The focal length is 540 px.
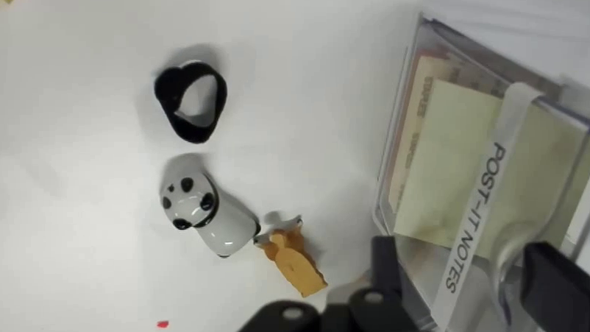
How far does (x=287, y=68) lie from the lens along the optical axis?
9.86 inches

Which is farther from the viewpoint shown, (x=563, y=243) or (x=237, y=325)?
(x=237, y=325)

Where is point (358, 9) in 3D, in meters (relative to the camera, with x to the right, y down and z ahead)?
(0.029, -0.070, 0.245)

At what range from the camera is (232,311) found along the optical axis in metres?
0.315

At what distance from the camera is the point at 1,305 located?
275 mm

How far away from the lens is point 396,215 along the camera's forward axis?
0.800ft

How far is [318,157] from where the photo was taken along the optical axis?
278 millimetres

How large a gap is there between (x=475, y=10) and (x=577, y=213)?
0.146m

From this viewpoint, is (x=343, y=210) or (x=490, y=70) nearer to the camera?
(x=490, y=70)

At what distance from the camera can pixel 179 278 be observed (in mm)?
294

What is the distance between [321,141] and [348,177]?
28 mm

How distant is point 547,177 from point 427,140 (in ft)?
0.230

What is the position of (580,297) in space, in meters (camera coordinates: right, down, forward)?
(0.067, 0.031, 0.118)

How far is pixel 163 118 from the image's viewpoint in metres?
0.248

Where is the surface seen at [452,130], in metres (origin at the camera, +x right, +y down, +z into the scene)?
(0.059, -0.013, 0.199)

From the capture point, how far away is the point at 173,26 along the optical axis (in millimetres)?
231

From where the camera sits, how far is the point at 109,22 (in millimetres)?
224

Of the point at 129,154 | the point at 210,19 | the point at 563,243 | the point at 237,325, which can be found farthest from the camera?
the point at 237,325

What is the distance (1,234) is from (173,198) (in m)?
0.077

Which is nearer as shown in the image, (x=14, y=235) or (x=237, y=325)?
(x=14, y=235)

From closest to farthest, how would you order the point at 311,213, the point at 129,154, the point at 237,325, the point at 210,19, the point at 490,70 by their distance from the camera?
the point at 490,70, the point at 210,19, the point at 129,154, the point at 311,213, the point at 237,325

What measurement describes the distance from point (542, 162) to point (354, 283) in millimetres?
195

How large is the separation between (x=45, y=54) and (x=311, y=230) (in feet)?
0.493
